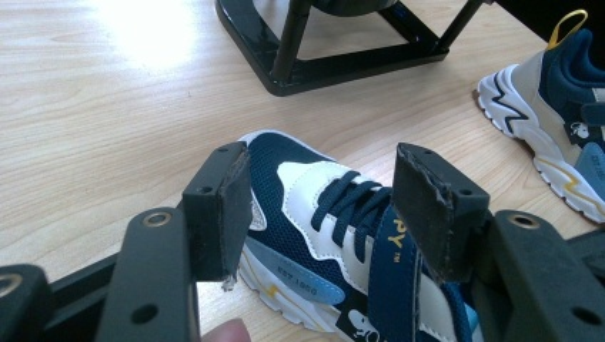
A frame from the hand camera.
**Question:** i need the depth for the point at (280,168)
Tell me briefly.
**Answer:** I'd say 18.2 centimetres.

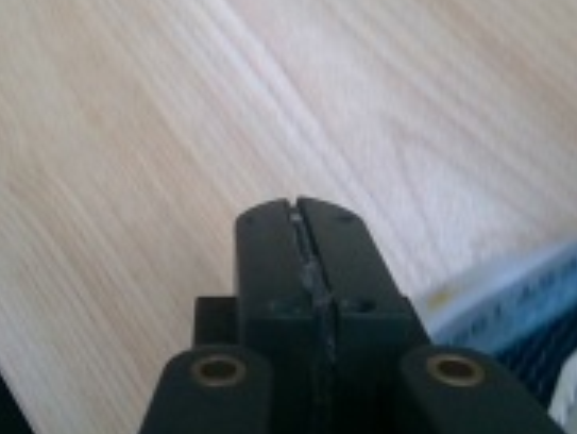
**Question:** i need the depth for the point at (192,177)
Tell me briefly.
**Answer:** I'd say 15.4 centimetres.

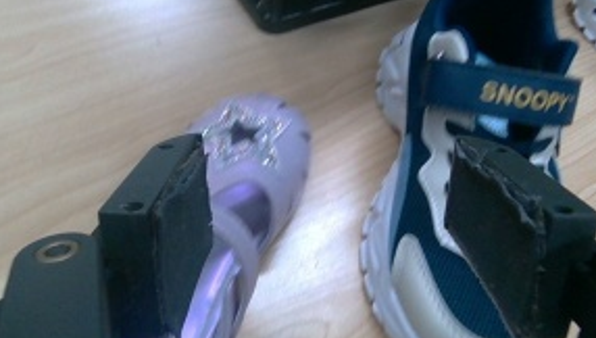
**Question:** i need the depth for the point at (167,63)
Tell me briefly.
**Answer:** I'd say 29.3 centimetres.

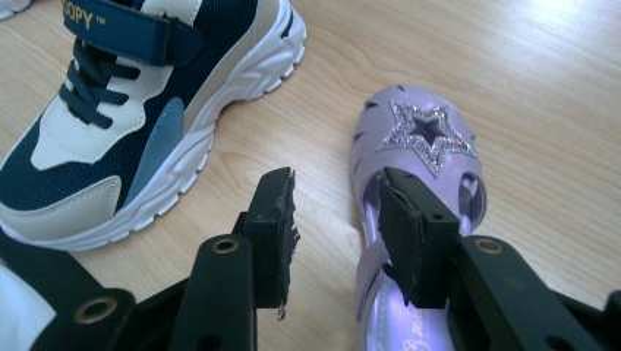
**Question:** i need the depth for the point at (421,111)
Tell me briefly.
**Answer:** I'd say 16.6 centimetres.

